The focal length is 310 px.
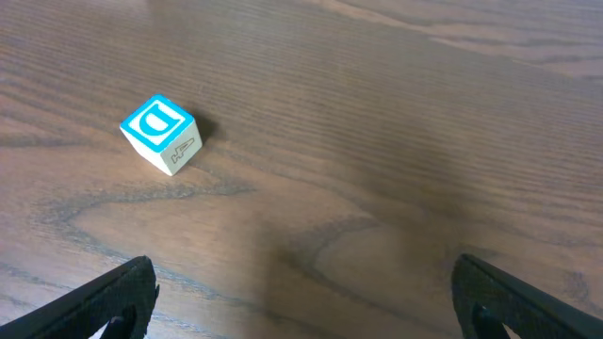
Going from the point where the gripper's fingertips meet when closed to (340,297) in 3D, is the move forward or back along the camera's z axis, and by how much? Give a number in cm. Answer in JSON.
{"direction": "forward", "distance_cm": 7.4}

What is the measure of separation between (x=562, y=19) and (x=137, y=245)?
0.42 metres

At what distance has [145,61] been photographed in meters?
0.22

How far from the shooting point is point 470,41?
0.27m

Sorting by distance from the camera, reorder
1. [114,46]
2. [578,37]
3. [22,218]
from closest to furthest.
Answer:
1. [22,218]
2. [114,46]
3. [578,37]

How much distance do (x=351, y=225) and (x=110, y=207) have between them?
0.466ft

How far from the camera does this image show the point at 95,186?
179 mm

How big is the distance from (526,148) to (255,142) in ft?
0.66

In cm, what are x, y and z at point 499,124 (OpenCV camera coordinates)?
(15.6, -3.4, 23.6)

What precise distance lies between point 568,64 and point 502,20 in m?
0.07

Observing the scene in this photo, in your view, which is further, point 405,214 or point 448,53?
point 448,53

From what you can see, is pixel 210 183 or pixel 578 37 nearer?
pixel 210 183

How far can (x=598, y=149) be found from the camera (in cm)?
23.6

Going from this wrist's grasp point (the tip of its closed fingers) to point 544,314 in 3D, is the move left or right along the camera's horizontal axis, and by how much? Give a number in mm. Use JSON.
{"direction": "right", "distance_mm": 51}

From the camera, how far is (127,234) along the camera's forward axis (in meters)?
0.17

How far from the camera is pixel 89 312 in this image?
6.7 cm

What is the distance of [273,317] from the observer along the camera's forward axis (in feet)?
0.53

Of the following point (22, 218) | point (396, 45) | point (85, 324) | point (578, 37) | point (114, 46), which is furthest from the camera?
point (578, 37)

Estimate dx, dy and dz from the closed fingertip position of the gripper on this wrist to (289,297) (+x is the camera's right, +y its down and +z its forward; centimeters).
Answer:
(-0.5, 3.5, 7.1)

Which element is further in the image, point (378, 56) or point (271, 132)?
point (378, 56)

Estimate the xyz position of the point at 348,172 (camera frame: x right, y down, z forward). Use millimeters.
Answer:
(33, 3, 202)

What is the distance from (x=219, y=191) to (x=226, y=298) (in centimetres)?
6.1

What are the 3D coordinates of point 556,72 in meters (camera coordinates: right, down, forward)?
(0.229, -0.085, 0.269)

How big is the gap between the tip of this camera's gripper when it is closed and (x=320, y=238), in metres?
0.09

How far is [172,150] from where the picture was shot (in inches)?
6.69

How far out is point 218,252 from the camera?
0.563 feet
